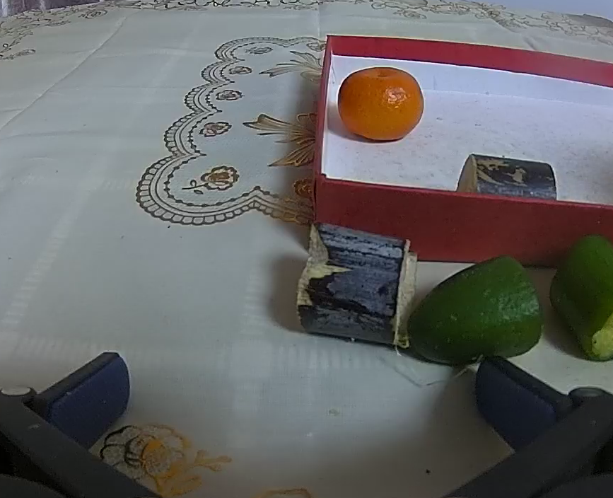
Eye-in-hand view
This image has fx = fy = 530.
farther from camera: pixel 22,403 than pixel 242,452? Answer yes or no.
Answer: No
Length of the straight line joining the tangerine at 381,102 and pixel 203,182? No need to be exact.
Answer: 95 millimeters
